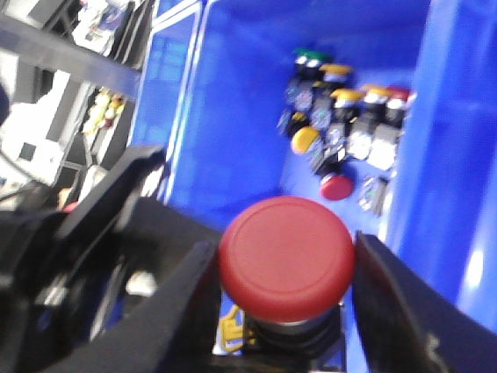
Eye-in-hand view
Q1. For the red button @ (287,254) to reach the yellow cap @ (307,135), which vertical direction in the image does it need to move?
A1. Up.

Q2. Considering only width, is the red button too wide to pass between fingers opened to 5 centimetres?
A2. Nope.

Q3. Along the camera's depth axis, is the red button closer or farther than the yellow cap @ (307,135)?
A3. Closer.

